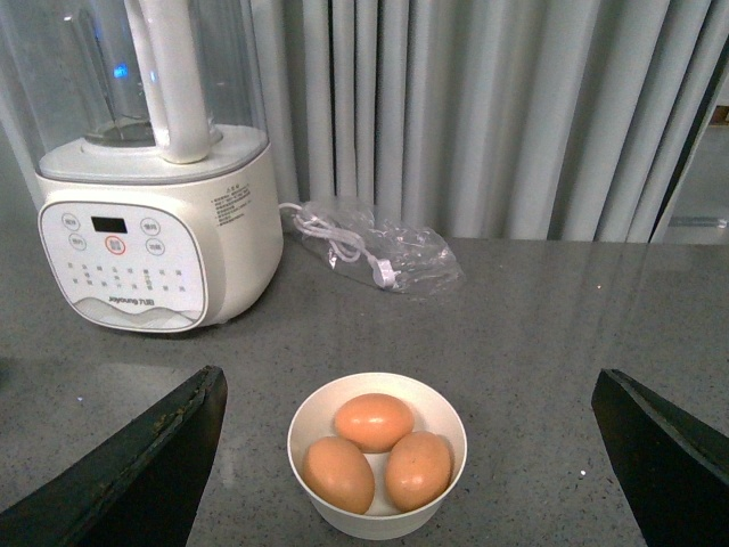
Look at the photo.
- farther from viewpoint the surface at (705, 388) vs the surface at (368, 130): the surface at (368, 130)
- viewer distance to the surface at (95, 288): 16.4 inches
- the surface at (350, 25) z-depth: 20.7 inches
- the surface at (650, 182) observed depth: 24.5 inches
- nearer to lens (the surface at (488, 508) / the surface at (165, 389)): the surface at (488, 508)
- line length the surface at (95, 288) to the surface at (368, 130): 14.7 inches
